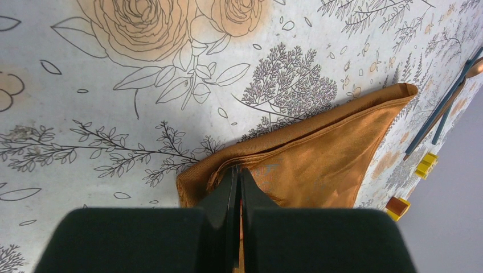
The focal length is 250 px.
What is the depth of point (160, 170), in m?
0.120
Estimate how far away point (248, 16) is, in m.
0.111
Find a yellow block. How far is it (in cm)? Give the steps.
Pixel: (426, 165)
Edge pixels: (418, 176), (434, 154)
Apparent size = sqrt((434 - 418)^2 + (176 - 154)^2) = 27 px
Real size ≈ 5.5 cm
Distance = focal length * real size / apparent size = 250 * 5.5 / 27 = 50.9 cm
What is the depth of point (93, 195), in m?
0.105
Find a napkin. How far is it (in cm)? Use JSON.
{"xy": [325, 154], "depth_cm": 21.0}
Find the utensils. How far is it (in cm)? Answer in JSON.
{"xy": [445, 108], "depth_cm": 39.8}
